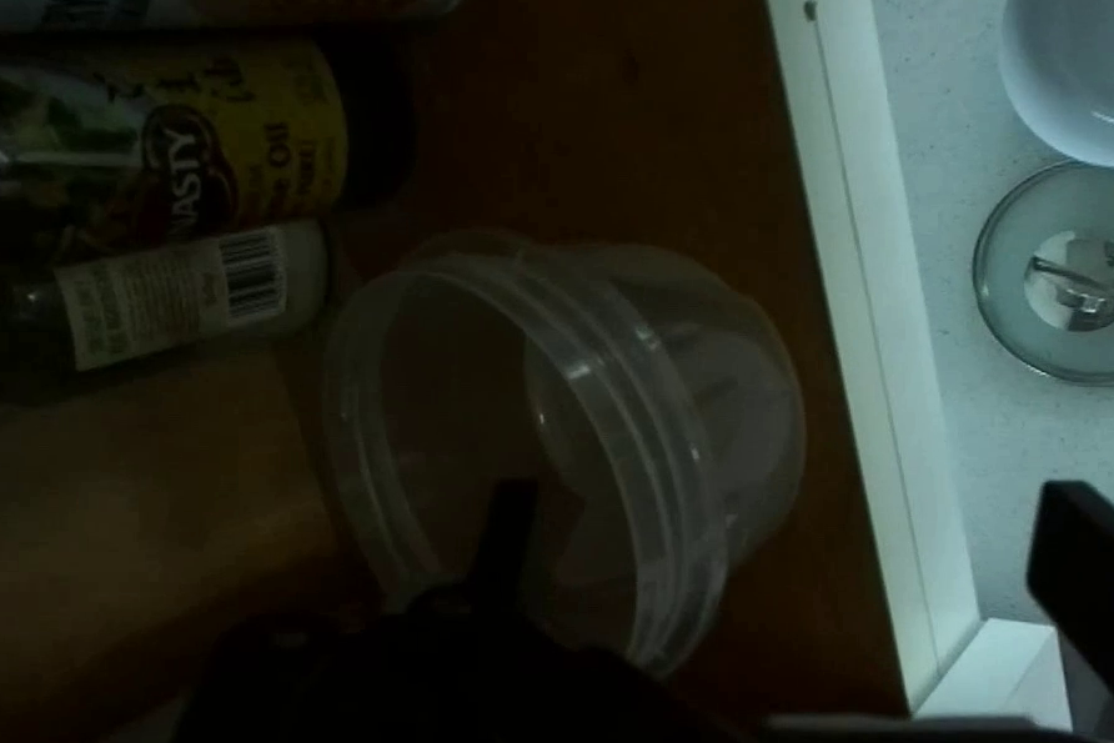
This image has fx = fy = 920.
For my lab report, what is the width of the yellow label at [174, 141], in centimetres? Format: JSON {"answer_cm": 5.0}
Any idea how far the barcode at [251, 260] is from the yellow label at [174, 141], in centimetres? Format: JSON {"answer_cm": 8.8}
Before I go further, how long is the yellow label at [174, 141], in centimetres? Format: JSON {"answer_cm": 9.1}
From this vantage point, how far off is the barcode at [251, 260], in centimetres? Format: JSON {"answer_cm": 32.2}
